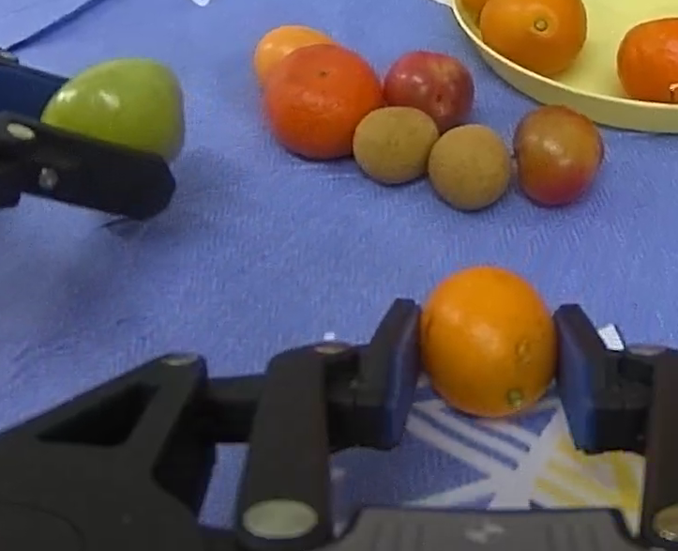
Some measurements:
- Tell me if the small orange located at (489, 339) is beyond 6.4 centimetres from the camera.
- yes
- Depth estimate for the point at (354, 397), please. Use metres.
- 0.100 metres
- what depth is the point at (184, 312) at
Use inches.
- 7.9 inches
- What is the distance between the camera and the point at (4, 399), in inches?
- 7.3 inches
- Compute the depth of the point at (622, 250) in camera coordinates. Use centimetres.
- 19.5 centimetres
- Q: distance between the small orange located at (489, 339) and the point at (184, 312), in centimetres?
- 10.5 centimetres
